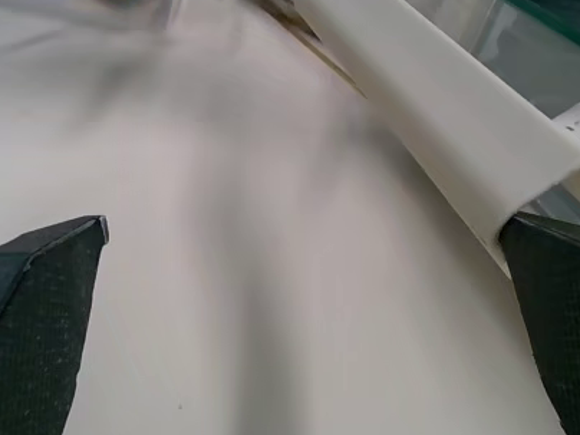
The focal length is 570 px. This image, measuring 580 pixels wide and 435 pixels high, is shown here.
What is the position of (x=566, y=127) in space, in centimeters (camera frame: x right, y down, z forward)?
(5.3, -1.8, 10.9)

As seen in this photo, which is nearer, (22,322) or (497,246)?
(22,322)

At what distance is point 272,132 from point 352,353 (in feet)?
0.482

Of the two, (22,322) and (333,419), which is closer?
(22,322)

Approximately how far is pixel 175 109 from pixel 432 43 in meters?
0.193

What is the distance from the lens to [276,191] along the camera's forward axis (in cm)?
26.2

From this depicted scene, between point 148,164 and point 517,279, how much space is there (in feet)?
0.639

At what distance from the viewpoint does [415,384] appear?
0.190 meters

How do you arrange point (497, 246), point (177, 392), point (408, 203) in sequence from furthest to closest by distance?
point (408, 203)
point (177, 392)
point (497, 246)

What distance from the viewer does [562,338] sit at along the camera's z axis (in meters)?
0.080

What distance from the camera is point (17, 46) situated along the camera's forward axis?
321 mm

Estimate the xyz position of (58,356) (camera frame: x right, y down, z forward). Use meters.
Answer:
(-0.032, 0.019, 0.079)

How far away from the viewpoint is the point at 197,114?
0.994 feet

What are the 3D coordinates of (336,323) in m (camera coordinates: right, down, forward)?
(0.016, 0.038, 0.204)

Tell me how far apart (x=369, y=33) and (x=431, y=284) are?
11.8 cm

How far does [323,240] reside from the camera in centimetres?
24.0

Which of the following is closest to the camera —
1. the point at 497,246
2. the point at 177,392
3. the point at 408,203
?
the point at 497,246

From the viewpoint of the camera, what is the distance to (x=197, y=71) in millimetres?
348

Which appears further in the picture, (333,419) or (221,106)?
(221,106)

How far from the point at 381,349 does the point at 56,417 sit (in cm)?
13.7

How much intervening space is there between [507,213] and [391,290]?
0.409ft

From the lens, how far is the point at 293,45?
0.422 metres

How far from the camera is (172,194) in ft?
0.800
